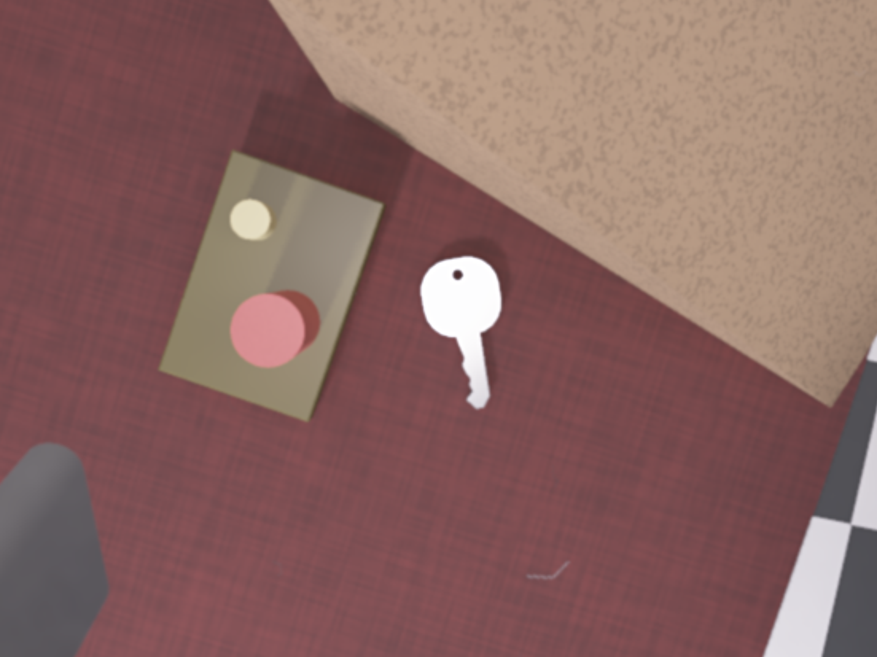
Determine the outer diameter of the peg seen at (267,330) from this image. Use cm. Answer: 2 cm
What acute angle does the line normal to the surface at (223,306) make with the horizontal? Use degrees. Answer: 90 degrees
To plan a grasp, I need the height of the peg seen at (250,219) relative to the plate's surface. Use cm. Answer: 1 cm
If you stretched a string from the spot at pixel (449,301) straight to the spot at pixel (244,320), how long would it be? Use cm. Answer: 6 cm
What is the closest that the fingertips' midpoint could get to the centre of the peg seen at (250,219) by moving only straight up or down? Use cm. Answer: 7 cm
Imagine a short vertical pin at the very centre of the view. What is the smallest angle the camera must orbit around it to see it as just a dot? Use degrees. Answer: 4 degrees
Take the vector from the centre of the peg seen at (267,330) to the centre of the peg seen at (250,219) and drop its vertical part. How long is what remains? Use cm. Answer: 3 cm
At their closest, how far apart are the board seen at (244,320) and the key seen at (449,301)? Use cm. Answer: 2 cm
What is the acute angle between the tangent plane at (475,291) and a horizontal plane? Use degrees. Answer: 0 degrees
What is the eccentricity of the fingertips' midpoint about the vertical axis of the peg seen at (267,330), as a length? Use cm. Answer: 5 cm
